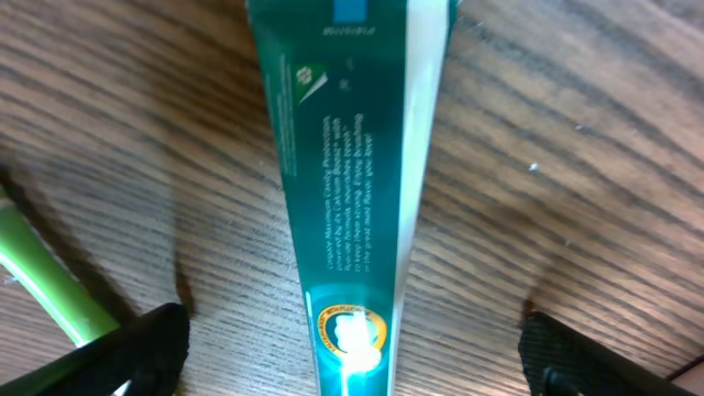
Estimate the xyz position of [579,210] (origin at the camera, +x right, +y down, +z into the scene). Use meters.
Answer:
(0.051, 0.003, 0.079)

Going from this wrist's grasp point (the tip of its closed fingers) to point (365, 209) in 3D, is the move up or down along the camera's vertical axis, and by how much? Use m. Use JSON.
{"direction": "up", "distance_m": 0.032}

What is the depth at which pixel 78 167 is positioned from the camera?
0.254 ft

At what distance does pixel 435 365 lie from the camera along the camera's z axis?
0.353ft

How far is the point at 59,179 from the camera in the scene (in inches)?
3.11

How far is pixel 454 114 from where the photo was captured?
0.069 m

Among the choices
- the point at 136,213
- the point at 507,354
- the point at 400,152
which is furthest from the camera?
the point at 507,354

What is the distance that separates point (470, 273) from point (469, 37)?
0.179 ft

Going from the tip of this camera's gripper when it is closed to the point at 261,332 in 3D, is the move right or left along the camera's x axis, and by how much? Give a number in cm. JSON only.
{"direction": "left", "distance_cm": 2.5}

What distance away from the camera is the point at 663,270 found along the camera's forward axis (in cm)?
8.7

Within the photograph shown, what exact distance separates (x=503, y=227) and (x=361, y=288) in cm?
3.7

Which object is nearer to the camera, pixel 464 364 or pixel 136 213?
pixel 136 213

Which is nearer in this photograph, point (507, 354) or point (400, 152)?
point (400, 152)

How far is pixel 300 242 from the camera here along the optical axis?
7.0 cm

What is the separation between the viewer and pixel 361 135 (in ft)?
0.197

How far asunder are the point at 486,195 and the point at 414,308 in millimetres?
37

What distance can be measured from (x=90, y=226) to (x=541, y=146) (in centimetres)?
10.4

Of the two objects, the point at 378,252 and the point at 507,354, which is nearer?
the point at 378,252

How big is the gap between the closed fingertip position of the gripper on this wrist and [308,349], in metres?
0.019

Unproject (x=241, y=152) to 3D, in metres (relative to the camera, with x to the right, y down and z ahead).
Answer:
(-0.023, -0.010, 0.075)

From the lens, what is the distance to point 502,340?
0.101 meters

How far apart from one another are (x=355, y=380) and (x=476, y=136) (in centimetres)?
5.9

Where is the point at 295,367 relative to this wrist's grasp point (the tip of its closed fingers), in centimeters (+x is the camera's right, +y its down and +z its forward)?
(-1.7, 1.8, 1.5)

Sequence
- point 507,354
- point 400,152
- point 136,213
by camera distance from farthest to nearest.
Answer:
point 507,354
point 136,213
point 400,152

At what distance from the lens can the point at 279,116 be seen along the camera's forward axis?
2.43 inches

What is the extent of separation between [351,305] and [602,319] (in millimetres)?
73

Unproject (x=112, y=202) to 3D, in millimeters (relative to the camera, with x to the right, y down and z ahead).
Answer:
(-55, 1, 82)
